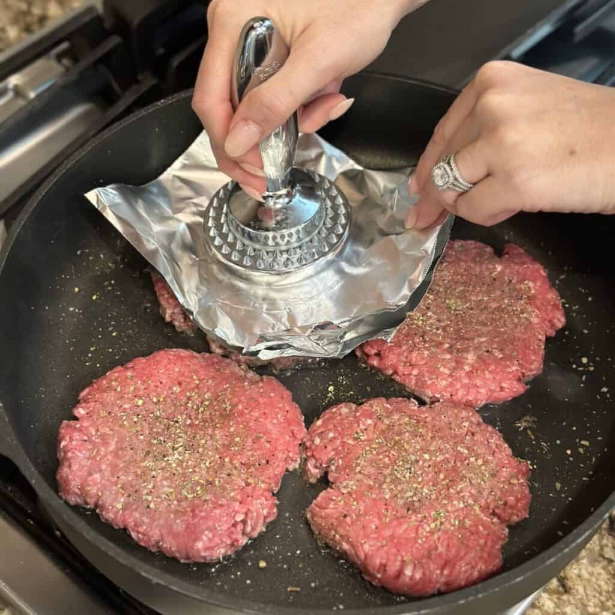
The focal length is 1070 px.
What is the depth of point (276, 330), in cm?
56.9
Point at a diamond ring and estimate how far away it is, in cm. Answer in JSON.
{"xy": [449, 176], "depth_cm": 51.2}
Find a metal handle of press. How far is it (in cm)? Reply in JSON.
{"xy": [248, 78], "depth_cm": 51.0}
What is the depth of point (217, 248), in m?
0.591
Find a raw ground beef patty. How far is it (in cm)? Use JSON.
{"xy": [181, 451], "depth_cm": 52.8}
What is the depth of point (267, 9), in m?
0.539
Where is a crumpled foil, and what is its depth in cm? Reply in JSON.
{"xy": [292, 299], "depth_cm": 58.3}
